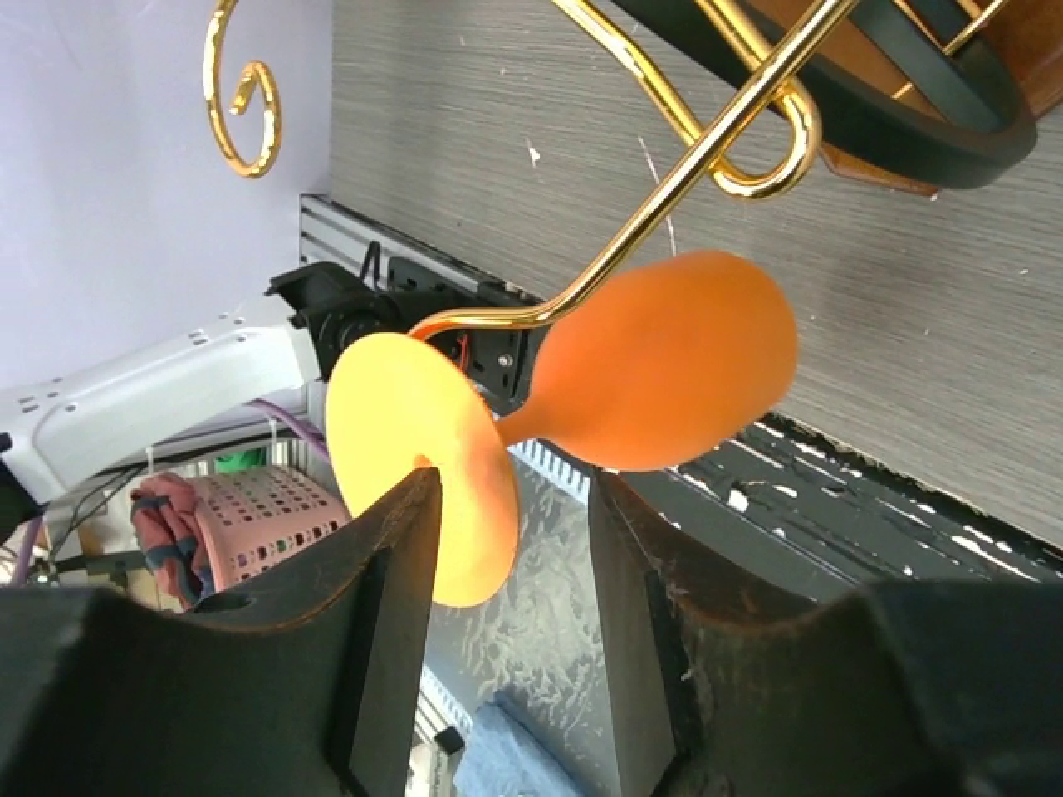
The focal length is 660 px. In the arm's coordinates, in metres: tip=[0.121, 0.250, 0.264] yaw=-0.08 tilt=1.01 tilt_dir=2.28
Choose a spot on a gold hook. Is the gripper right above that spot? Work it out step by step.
Gold hook: pixel (256, 75)
Going straight down, the gripper lands at: (514, 483)
Gap right in the picture ≈ -0.099 m
Gap up in the picture ≈ 0.102 m
Picture right, in the arm's axes = (cos(yaw), sin(yaw)) = (cos(-0.08), sin(-0.08)) = (0.997, -0.080)
Picture up, in the arm's axes = (-sin(yaw), cos(yaw)) = (0.080, 0.997)
Move = gap right · picture right + gap up · picture up = -0.099 · (0.997, -0.080) + 0.102 · (0.080, 0.997) = (-0.091, 0.110) m
Goal = tip + move = (0.121, 0.250) + (-0.091, 0.110) = (0.030, 0.360) m
Distance to move = √((-0.091)² + 0.110²) = 0.143 m
Lined up (within 0.02 m)? 0.143 ≥ 0.02, so no
